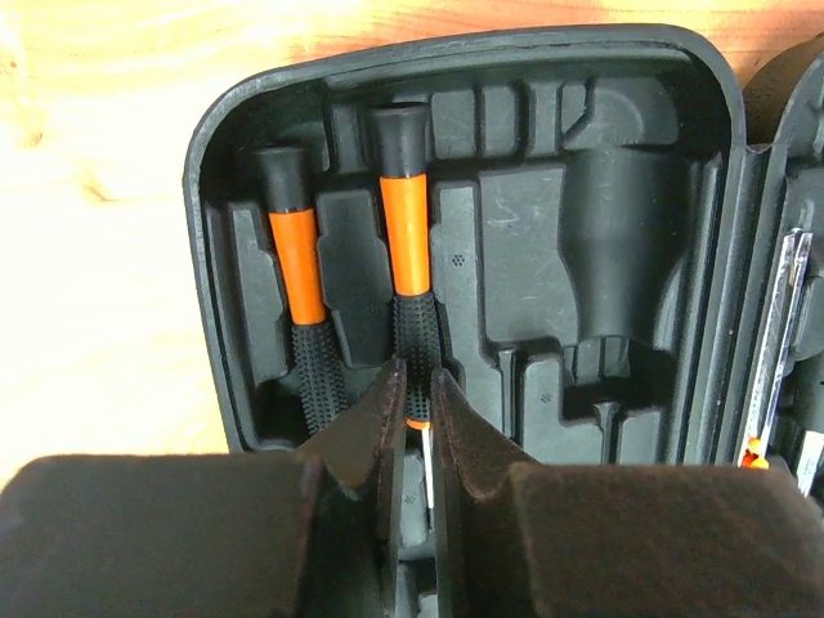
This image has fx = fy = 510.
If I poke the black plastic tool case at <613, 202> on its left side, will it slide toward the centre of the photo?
No

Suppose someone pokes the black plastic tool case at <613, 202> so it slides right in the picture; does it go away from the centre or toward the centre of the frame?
Away from the centre

